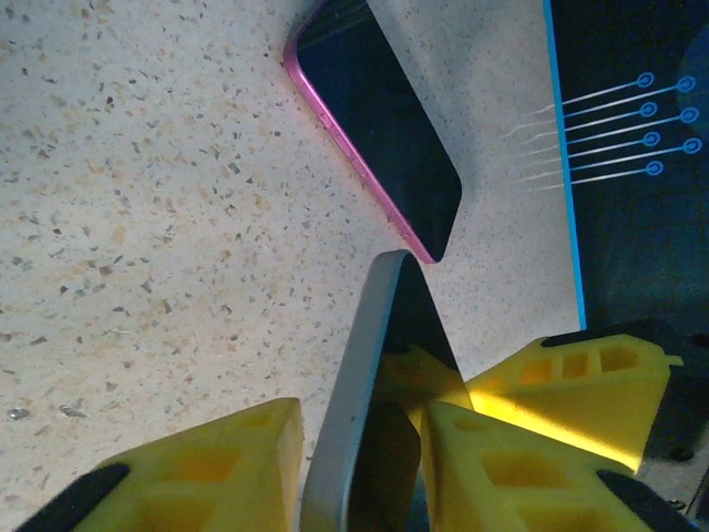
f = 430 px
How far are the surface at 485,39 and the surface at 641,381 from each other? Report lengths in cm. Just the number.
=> 33.7
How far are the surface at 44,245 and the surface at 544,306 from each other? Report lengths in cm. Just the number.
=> 42.7
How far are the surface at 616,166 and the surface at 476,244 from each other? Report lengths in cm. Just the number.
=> 37.3
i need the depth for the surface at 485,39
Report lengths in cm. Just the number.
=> 36.7
